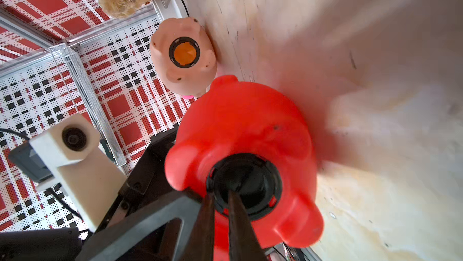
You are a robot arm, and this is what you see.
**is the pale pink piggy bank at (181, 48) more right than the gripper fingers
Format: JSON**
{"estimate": false}

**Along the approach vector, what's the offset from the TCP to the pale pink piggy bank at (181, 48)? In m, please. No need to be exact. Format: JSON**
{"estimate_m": 0.20}

